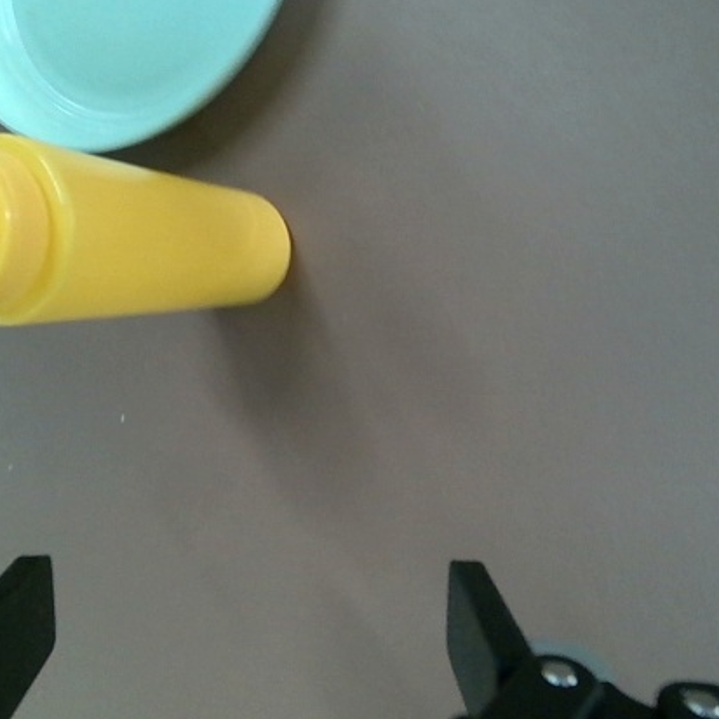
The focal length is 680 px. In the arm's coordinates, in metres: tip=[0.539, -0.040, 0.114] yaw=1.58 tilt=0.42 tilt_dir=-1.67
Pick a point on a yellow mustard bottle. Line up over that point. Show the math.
Yellow mustard bottle: pixel (108, 232)
Going straight down, the gripper lands at: (389, 460)
Error right in the picture ≈ -0.041 m
Error up in the picture ≈ 0.084 m
Picture right, in the arm's axes = (cos(yaw), sin(yaw)) = (cos(1.58), sin(1.58)) = (-0.009, 1.000)
Picture up, in the arm's axes = (-sin(yaw), cos(yaw)) = (-1.000, -0.009)
Move = error right × picture right + error up × picture up = -0.041 × (-0.009, 1.000) + 0.084 × (-1.000, -0.009) = (-0.084, -0.042) m
Goal = tip + move = (0.539, -0.040) + (-0.084, -0.042) = (0.455, -0.082) m
Distance to move = √((-0.084)² + (-0.042)²) = 0.094 m
Already lined up (within 0.02 m)? 0.094 ≥ 0.02, so no
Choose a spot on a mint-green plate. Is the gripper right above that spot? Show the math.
Mint-green plate: pixel (115, 6)
Going straight down, the gripper lands at: (389, 460)
Error right in the picture ≈ -0.128 m
Error up in the picture ≈ 0.199 m
Picture right, in the arm's axes = (cos(yaw), sin(yaw)) = (cos(1.58), sin(1.58)) = (-0.009, 1.000)
Picture up, in the arm's axes = (-sin(yaw), cos(yaw)) = (-1.000, -0.009)
Move = error right × picture right + error up × picture up = -0.128 × (-0.009, 1.000) + 0.199 × (-1.000, -0.009) = (-0.198, -0.130) m
Goal = tip + move = (0.539, -0.040) + (-0.198, -0.130) = (0.341, -0.170) m
Distance to move = √((-0.198)² + (-0.130)²) = 0.237 m
Lined up (within 0.02 m)? 0.237 ≥ 0.02, so no
